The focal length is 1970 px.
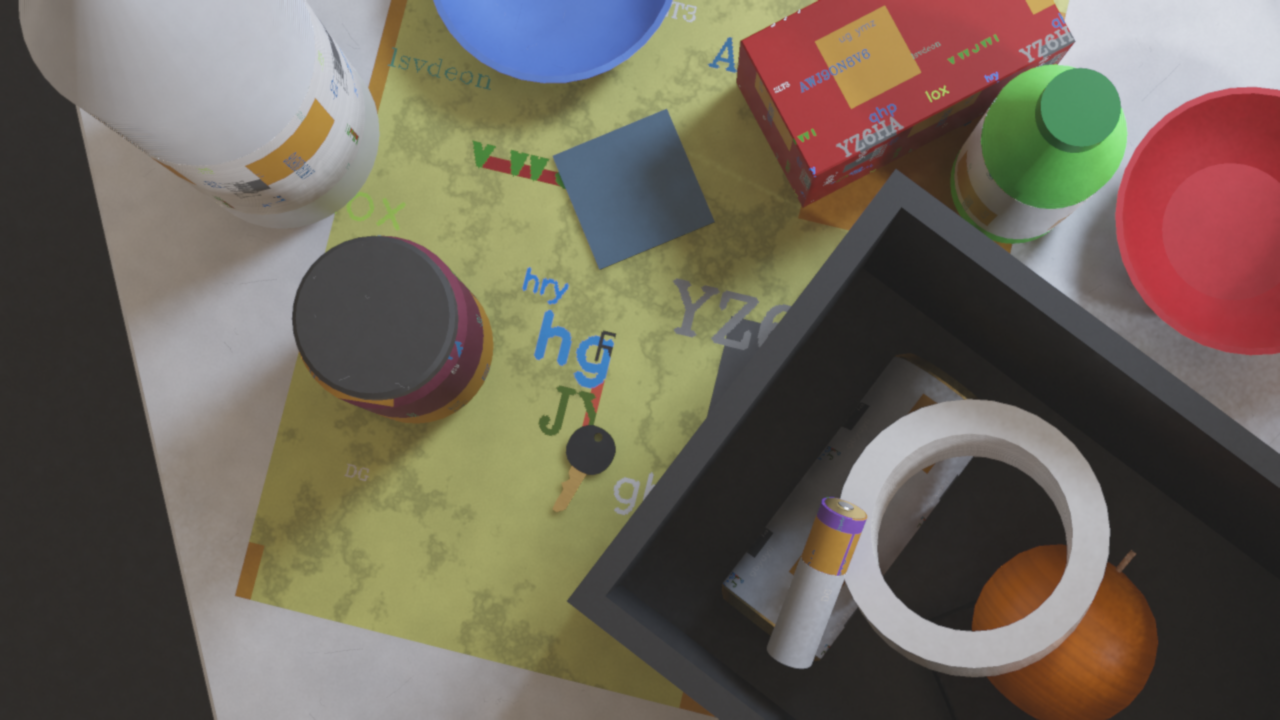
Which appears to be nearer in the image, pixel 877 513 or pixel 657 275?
pixel 877 513

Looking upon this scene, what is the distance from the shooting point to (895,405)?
840mm

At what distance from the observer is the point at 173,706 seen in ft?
5.25

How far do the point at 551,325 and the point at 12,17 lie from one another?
0.94 meters

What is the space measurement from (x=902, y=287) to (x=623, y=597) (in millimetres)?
191

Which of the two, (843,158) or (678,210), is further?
(678,210)

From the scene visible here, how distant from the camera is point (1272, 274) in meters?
0.89

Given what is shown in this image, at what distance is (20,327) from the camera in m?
1.63

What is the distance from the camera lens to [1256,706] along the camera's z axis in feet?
2.86

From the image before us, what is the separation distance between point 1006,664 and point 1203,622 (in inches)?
6.91

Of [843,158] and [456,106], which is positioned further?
[456,106]

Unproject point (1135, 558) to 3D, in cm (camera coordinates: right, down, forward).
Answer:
(22.1, 8.8, 88.0)

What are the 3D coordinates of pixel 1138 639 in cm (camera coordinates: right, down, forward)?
(20.0, 11.2, 79.1)

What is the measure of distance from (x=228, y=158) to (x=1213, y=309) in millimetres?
438

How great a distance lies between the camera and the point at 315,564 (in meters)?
0.89

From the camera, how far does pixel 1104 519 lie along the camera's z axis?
0.74 m

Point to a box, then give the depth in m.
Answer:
[885, 78], 0.826 m

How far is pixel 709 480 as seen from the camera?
888 millimetres
